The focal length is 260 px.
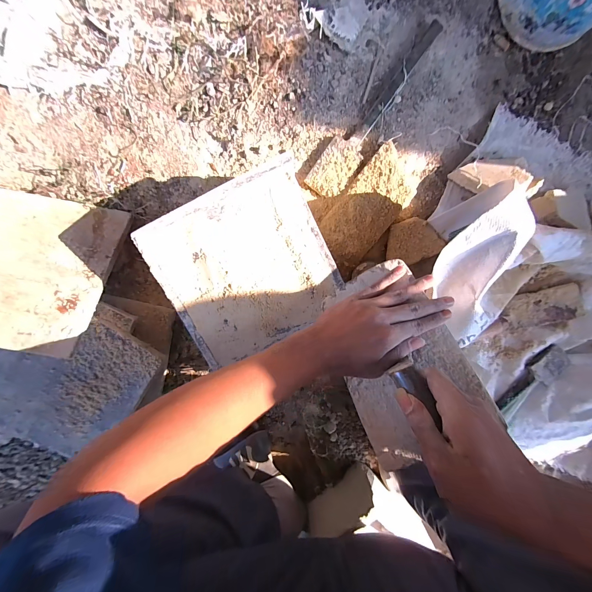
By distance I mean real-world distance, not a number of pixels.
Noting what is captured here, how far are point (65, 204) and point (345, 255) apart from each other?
49.3 cm

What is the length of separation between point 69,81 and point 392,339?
638mm

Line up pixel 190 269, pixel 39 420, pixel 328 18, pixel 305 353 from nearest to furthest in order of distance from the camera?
1. pixel 305 353
2. pixel 190 269
3. pixel 328 18
4. pixel 39 420

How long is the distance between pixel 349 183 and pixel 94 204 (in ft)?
1.463

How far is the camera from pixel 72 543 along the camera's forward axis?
163 mm

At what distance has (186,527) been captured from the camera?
345 millimetres

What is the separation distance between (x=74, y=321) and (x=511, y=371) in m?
0.802

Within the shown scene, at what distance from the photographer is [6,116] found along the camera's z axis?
0.435 metres

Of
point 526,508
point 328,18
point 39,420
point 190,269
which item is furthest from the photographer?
point 39,420

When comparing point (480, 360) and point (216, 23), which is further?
point (480, 360)

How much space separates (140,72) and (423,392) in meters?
0.625

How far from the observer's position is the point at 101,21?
1.338ft

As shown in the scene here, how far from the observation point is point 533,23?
1.315 ft

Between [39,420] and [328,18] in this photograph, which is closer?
[328,18]

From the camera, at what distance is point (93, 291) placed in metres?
0.416

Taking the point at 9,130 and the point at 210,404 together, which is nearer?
the point at 210,404

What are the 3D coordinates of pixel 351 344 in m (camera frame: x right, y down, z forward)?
(0.063, 0.056, 0.297)

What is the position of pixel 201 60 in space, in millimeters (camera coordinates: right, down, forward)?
(-156, -386, 427)

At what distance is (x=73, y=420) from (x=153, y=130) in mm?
520

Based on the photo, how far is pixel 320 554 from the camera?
0.387 m

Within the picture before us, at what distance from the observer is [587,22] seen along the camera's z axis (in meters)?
0.377

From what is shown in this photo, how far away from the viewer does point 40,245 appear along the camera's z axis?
0.418 meters

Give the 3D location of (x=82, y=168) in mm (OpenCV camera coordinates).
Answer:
(-373, -222, 455)
